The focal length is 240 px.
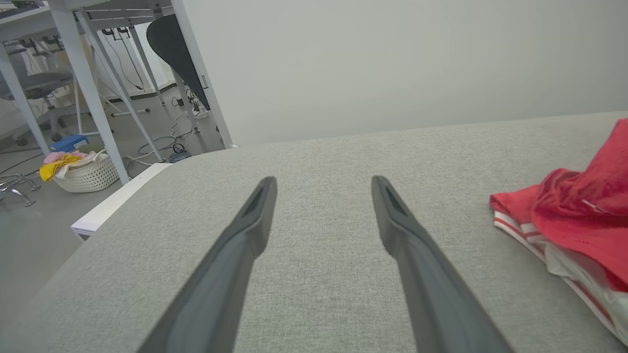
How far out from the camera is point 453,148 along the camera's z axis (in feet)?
1.127

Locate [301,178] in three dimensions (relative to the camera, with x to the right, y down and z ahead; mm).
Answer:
(-17, 14, 331)

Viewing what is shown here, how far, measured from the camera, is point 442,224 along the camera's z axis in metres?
0.232

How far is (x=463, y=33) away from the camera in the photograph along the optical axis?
1.744ft

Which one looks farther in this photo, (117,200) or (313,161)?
(117,200)

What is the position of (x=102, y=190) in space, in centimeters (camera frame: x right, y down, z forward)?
(-107.5, 11.9, 117.6)

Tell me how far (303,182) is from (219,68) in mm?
475

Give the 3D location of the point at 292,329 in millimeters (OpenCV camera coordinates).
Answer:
(-16, 124, 180)

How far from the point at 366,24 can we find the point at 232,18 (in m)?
0.312

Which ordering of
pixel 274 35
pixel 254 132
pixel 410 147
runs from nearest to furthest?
1. pixel 410 147
2. pixel 274 35
3. pixel 254 132

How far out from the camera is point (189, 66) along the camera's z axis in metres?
1.141

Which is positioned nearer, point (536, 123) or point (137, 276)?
point (137, 276)

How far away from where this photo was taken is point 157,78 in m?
2.524

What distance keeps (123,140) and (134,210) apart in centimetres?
174.5

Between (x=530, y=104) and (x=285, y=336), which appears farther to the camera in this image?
(x=530, y=104)

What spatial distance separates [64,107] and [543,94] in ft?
11.031

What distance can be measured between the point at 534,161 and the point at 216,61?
2.216 ft

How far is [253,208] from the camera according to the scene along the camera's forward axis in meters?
0.087

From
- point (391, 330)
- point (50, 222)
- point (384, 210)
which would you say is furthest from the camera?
point (50, 222)

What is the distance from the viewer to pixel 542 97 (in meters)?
0.596

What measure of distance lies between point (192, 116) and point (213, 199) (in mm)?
1460

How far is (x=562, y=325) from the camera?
0.152 metres

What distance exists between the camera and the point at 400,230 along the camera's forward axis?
80 millimetres
